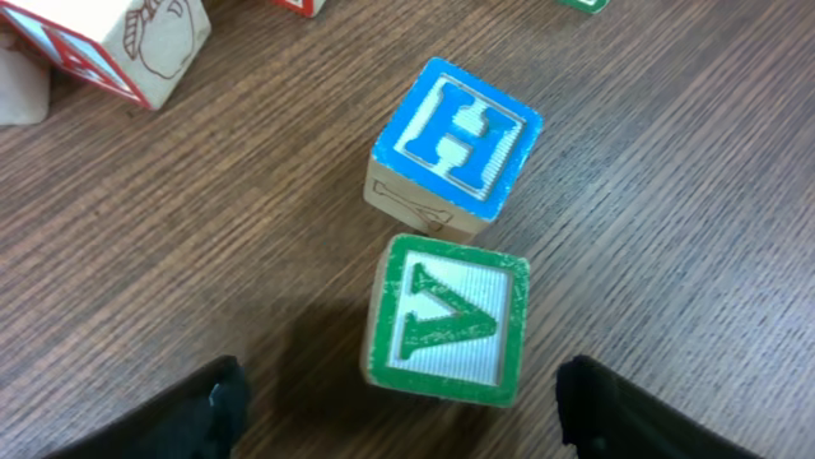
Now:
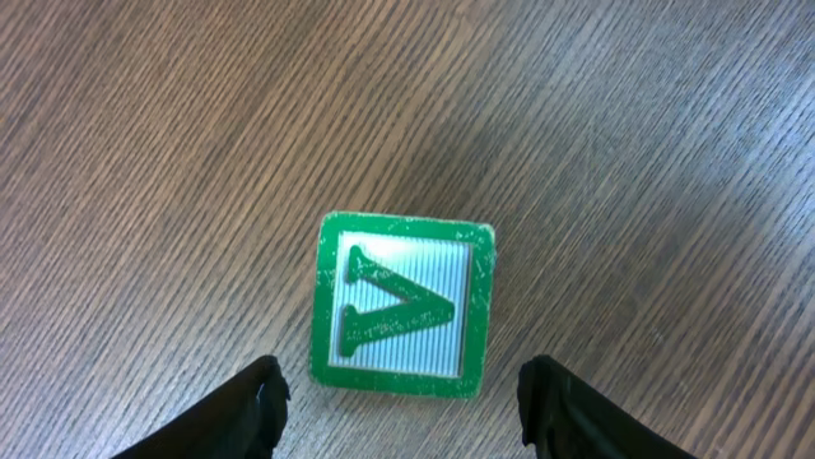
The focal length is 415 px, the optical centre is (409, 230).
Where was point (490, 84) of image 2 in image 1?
out of view
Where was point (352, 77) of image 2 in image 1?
out of view
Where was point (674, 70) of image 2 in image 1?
out of view
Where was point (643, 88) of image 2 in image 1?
out of view
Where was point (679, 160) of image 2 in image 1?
out of view
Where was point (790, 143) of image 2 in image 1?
out of view
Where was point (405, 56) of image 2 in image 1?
out of view
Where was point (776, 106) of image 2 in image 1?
out of view
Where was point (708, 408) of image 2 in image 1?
out of view
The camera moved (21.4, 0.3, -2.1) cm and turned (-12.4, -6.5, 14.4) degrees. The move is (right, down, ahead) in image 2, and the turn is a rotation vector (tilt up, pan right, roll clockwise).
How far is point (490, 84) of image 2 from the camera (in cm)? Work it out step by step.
Same point in image 1: out of view, so can't triangulate
Estimated depth: about 13.2 cm
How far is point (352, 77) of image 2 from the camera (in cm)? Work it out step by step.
Same point in image 1: out of view, so can't triangulate
Estimated depth: about 13.2 cm
